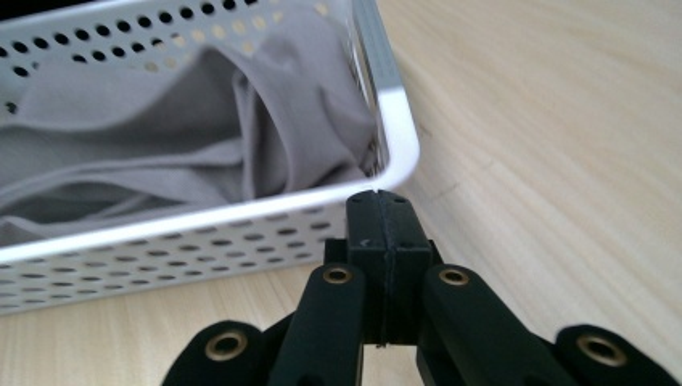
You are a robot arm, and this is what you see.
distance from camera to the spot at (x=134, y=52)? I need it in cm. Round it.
24
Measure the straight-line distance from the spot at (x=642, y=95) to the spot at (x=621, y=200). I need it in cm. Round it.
8
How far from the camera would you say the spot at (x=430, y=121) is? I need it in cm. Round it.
23
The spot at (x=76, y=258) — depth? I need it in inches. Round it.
5
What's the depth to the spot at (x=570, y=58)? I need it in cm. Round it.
24
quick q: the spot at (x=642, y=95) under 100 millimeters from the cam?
No
